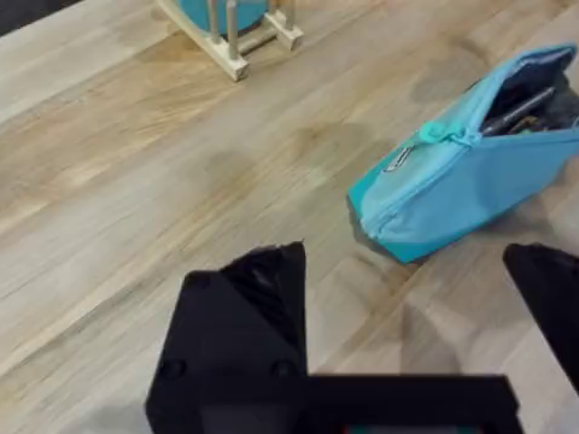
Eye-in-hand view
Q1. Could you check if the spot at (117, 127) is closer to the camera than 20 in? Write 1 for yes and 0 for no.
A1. 1

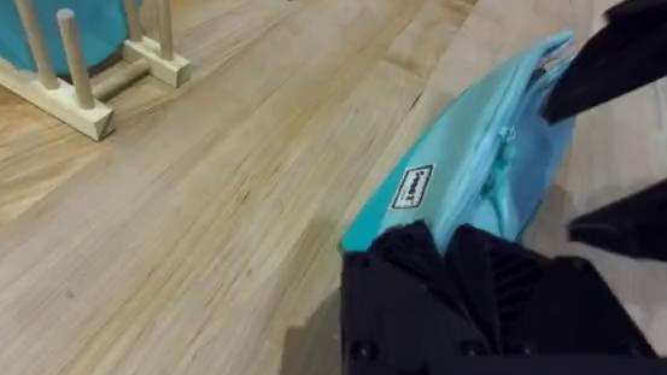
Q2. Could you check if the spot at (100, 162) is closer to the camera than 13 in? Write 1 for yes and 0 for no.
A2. 1

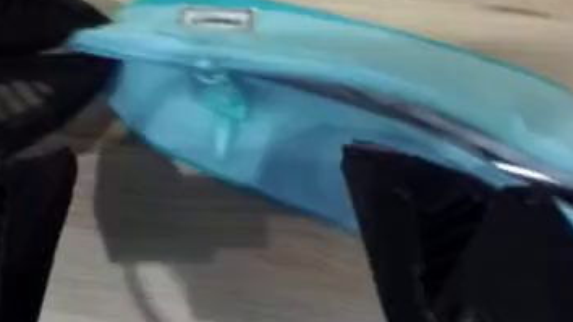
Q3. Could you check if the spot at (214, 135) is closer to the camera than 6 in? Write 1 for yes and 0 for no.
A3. 0

